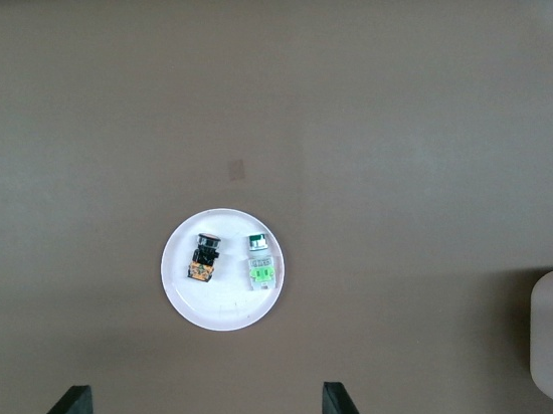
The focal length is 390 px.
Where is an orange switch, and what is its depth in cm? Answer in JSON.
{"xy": [202, 258], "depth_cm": 57.3}
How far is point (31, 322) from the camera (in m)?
0.618
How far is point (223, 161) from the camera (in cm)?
58.8
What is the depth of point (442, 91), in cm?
56.7
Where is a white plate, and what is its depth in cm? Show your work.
Position in the image: (222, 307)
Edge pixels: (161, 269), (285, 269)
Apparent size = 285 - 161 = 124 px
Physical size ~ 18.7 cm
Depth = focal length * physical size / apparent size = 390 * 18.7 / 124 = 58.8 cm
